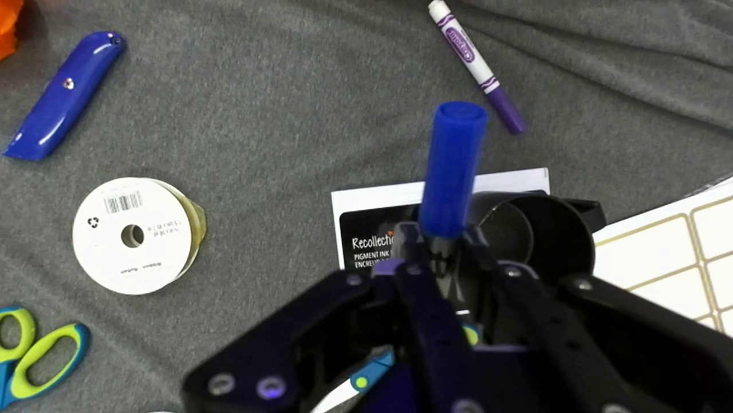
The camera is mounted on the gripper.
**How far does the camera sit from the blue-capped marker at pixel (452, 170)?**
Approximately 14.7cm.

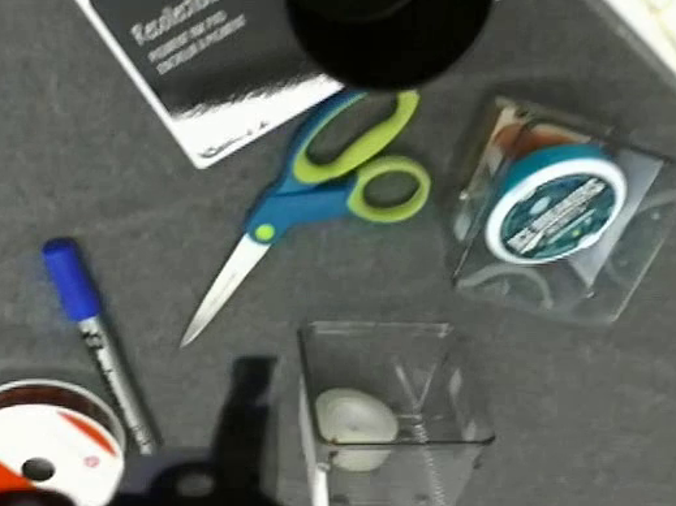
**How far does the camera sit from pixel (591, 57)?**
Approximately 51.9cm.

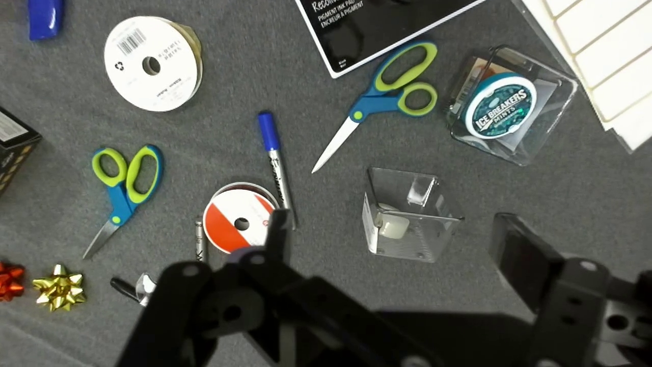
**How far does the camera sit from the red-and-white spool at pixel (247, 209)?**
Approximately 48.0cm.

